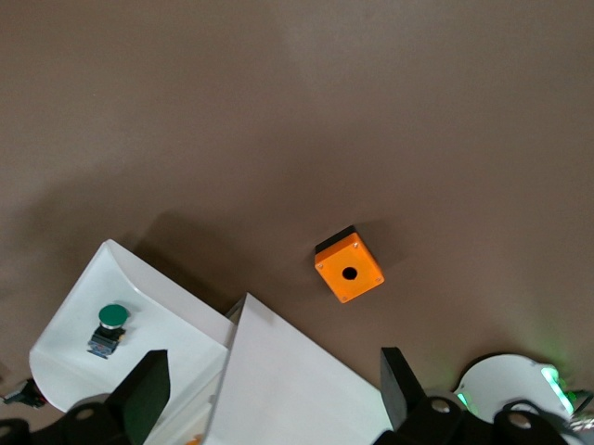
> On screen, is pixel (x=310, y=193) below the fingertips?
nope
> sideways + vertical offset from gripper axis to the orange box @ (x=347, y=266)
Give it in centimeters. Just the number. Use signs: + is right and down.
8.3, 4.2
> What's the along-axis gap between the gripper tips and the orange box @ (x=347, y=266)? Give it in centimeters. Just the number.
34.7
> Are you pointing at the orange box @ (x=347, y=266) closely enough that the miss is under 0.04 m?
nope
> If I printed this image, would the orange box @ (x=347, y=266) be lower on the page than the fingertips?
nope
